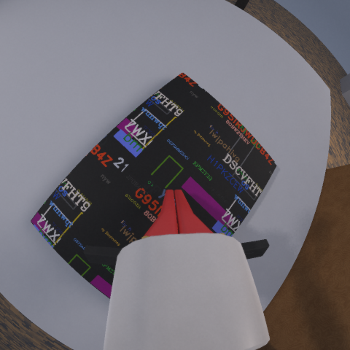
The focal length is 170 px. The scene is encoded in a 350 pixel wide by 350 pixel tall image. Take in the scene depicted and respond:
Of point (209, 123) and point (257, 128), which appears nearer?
point (209, 123)

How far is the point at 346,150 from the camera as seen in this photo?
1.344 meters

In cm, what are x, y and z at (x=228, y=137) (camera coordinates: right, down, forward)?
(5.5, -3.8, 16.8)

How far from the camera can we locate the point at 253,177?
0.168 metres

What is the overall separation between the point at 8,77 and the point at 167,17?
10.40 inches

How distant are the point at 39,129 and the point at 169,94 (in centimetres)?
14.5

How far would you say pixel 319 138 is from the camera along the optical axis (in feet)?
0.751

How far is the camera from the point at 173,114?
15.9cm

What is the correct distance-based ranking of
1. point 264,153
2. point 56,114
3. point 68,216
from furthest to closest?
1. point 264,153
2. point 56,114
3. point 68,216

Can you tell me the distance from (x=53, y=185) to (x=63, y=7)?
0.349 metres

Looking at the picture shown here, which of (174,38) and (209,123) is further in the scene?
(174,38)

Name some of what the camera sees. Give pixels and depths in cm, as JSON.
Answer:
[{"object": "book", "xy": [150, 165], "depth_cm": 14.7}]

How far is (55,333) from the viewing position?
10.7 cm

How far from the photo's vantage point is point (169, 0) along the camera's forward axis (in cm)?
21.2

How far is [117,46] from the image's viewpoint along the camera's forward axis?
173 mm

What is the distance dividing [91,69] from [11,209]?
185 mm

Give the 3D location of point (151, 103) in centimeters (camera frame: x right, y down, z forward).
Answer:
(-2.2, -6.9, 15.6)

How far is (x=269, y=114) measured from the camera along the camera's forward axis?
205 millimetres
